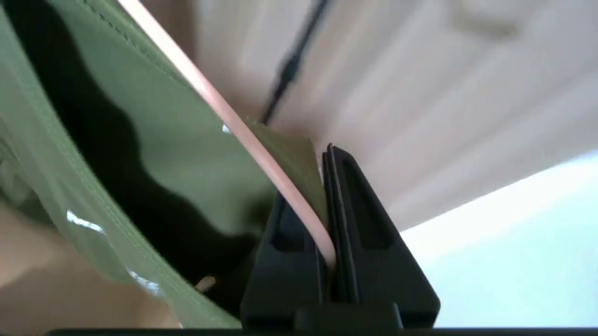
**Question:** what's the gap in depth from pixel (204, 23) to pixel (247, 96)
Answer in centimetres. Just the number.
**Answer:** 20.4

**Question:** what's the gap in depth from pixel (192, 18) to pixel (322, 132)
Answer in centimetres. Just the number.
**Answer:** 29.0

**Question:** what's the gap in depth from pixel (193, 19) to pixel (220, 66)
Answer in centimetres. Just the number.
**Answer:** 11.7

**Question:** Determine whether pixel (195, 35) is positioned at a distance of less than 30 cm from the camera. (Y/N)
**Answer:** N

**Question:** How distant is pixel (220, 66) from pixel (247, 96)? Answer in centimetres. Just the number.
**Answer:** 12.2

